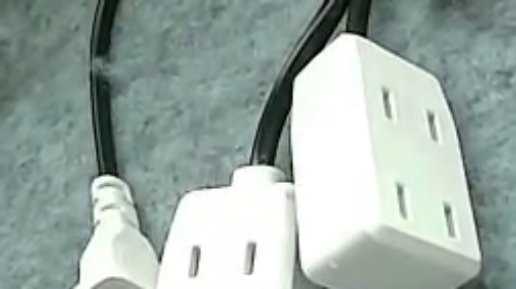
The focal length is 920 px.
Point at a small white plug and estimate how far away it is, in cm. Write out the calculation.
Location: (119, 263)
Opposite edges: (81, 264), (153, 279)
Size in pixels = sqrt((153 - 81)^2 + (279 - 264)^2) = 74 px
True size ≈ 1.5 cm
Distance from the camera = focal length * true size / size in pixels = 920 * 1.5 / 74 = 18.6 cm
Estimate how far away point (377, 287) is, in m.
0.17
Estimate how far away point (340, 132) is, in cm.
16.8
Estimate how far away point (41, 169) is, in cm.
23.6
